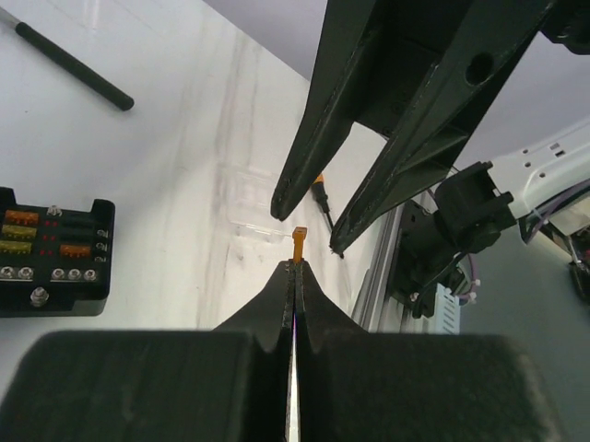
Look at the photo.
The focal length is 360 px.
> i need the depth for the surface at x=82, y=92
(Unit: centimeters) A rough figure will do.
39
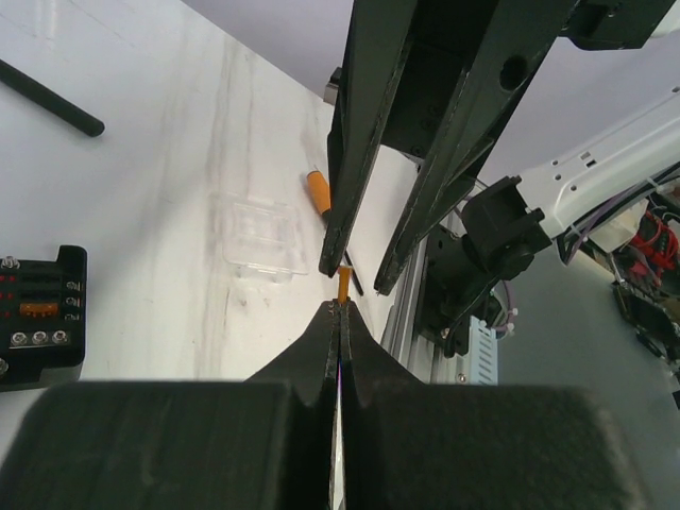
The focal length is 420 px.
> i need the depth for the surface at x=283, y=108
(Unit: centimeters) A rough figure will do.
58
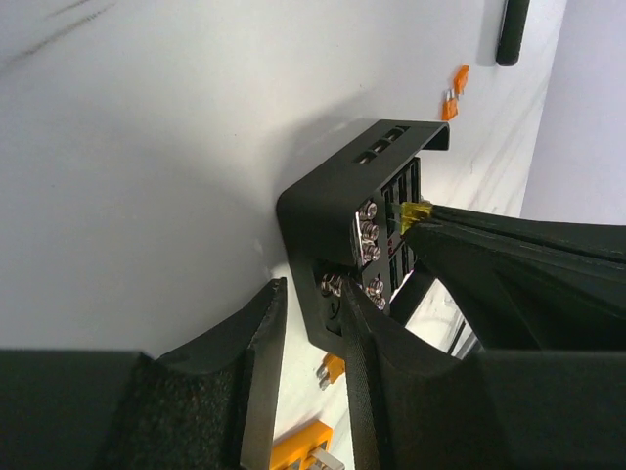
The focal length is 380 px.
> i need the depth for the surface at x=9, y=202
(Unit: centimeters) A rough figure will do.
8
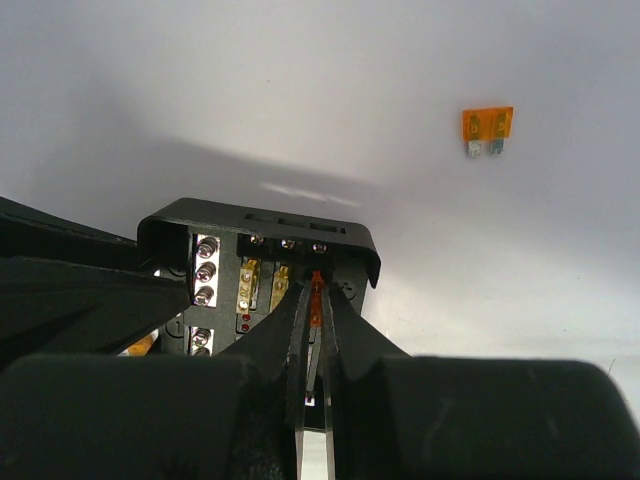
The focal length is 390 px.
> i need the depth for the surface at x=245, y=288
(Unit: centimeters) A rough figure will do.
15
